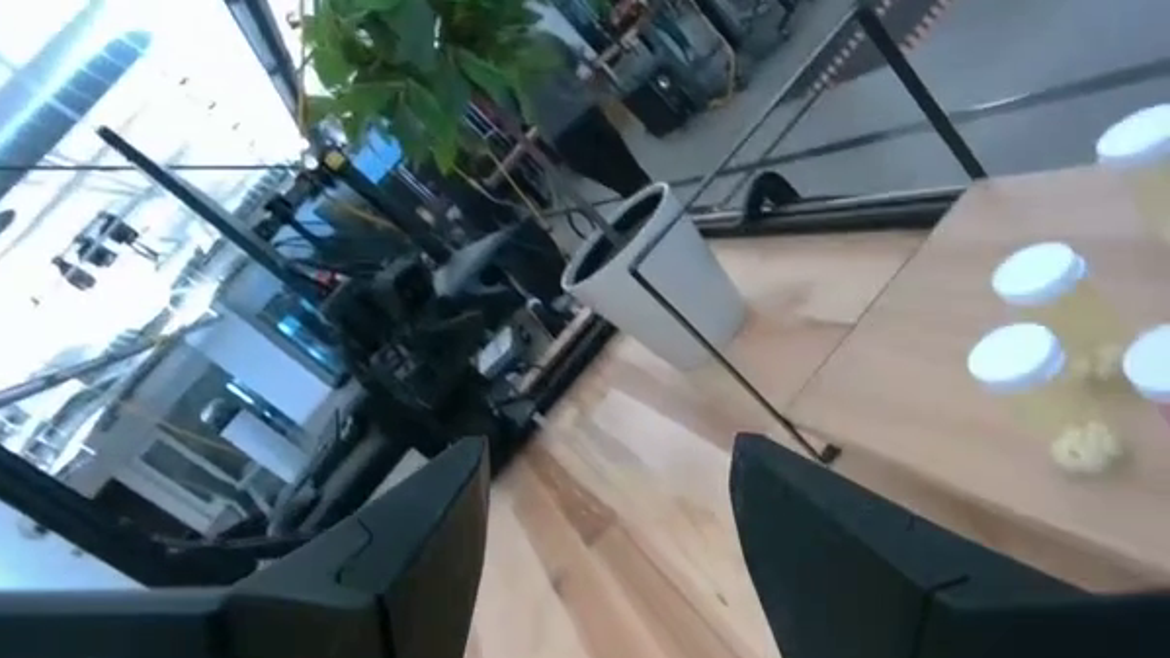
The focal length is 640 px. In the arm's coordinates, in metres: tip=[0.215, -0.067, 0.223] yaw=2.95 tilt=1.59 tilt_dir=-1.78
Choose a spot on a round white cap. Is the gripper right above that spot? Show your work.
Round white cap: pixel (1133, 145)
Spot straight below the gripper: below the image
Offset right in the image ≈ 0.183 m
Offset up in the image ≈ 0.155 m
Image right, in the arm's axes = (cos(yaw), sin(yaw)) = (cos(2.95), sin(2.95)) = (-0.982, 0.190)
Image up, in the arm's axes = (-sin(yaw), cos(yaw)) = (-0.190, -0.982)
Move = offset right × image right + offset up × image up = 0.183 × (-0.982, 0.190) + 0.155 × (-0.190, -0.982) = (-0.209, -0.117) m
Target = tip + move = (0.215, -0.067) + (-0.209, -0.117) = (0.006, -0.184) m
Length of the move = √((-0.209)² + (-0.117)²) = 0.240 m
Lined up (within 0.02 m)? 0.240 ≥ 0.02, so no
